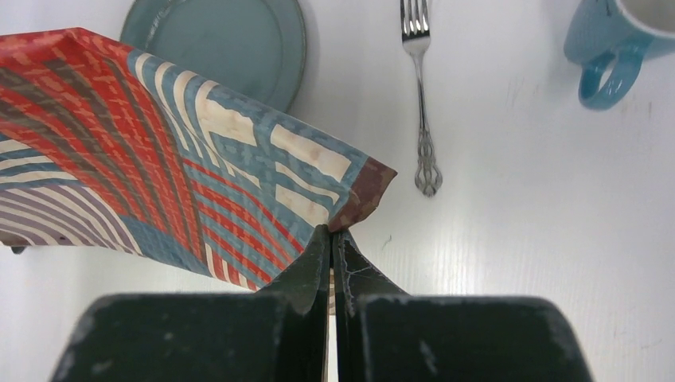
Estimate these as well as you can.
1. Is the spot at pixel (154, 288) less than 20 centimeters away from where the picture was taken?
no
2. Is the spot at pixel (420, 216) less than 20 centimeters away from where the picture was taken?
no
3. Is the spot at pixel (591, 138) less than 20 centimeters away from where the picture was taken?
no
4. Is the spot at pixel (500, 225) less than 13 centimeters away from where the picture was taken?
no
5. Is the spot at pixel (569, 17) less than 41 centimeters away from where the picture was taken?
yes
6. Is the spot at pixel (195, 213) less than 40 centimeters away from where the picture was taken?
yes
